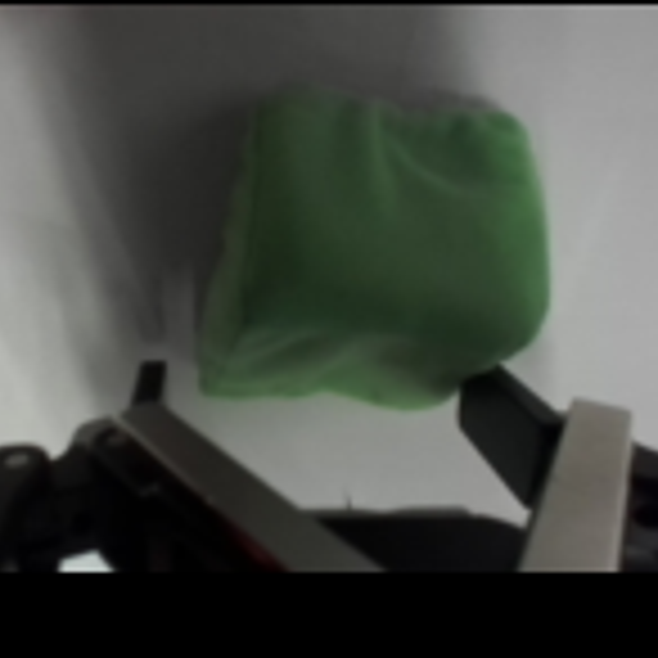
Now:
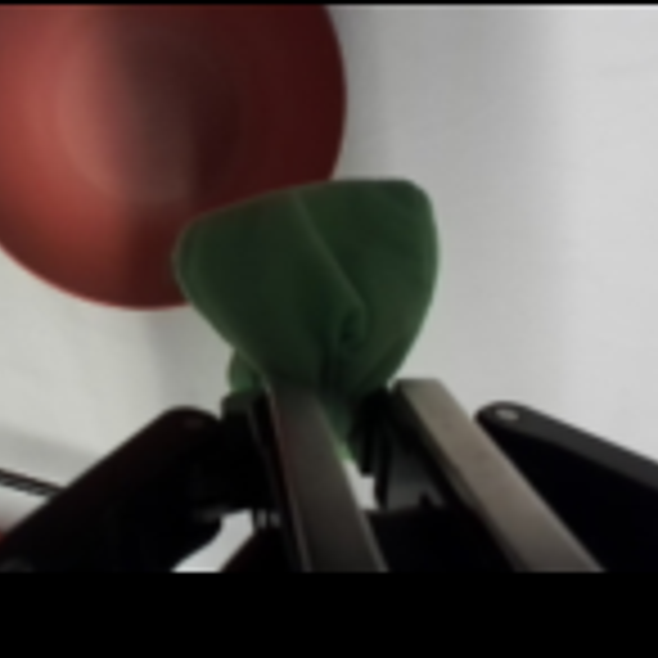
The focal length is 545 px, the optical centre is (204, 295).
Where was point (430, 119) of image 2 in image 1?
out of view
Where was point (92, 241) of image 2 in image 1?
out of view
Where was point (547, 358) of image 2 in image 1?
out of view
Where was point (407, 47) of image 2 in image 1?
out of view
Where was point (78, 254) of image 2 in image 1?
out of view
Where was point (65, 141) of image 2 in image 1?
out of view
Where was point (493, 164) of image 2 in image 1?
out of view
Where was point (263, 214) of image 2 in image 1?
moved
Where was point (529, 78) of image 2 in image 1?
out of view
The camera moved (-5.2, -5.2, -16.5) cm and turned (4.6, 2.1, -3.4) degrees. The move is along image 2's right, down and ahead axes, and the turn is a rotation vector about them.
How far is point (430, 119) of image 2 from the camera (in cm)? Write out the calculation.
Match in image 1: out of view, so can't triangulate
Estimated depth ≈ 28.8 cm
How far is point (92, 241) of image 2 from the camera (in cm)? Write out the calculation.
Match in image 1: out of view, so can't triangulate
Estimated depth ≈ 27.6 cm
